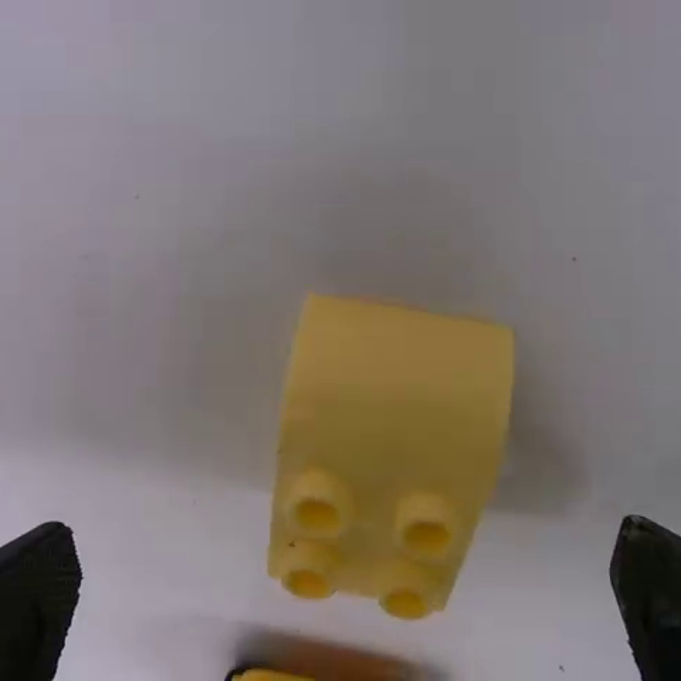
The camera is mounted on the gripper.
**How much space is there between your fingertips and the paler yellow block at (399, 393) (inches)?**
About 1.3 inches

